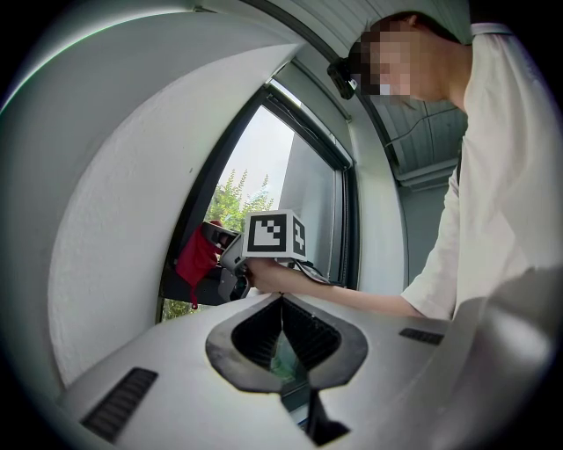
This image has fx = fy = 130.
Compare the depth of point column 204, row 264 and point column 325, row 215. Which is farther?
Point column 325, row 215, it's more distant.
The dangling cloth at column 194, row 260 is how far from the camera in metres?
Depth: 0.215 meters.
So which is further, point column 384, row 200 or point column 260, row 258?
It would be point column 384, row 200.
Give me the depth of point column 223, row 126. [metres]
0.259 meters.
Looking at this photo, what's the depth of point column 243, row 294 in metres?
Somewhere near 0.184 meters.
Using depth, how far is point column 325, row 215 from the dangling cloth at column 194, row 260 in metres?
Best guess: 0.715 meters.
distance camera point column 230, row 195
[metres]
The camera is 0.412 meters from point column 230, row 195.
